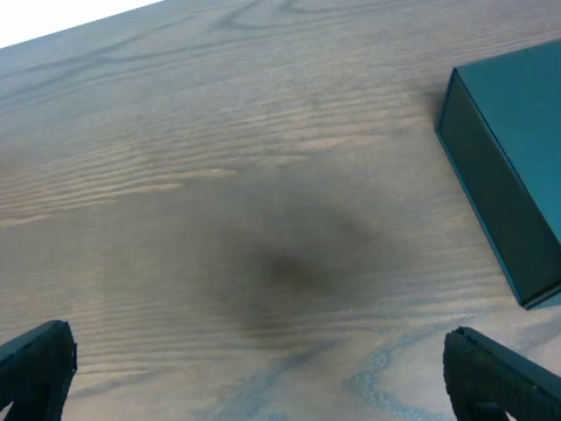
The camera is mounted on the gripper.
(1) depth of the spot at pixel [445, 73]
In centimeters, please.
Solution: ~41.4 centimeters
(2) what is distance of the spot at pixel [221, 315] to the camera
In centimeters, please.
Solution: ~33.1 centimeters
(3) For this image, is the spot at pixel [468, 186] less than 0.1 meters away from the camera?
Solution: No
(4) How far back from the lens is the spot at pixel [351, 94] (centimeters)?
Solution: ~42.3 centimeters
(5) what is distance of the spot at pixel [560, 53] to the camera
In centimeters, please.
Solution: ~29.7 centimeters
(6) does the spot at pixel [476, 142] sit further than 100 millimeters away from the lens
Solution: Yes
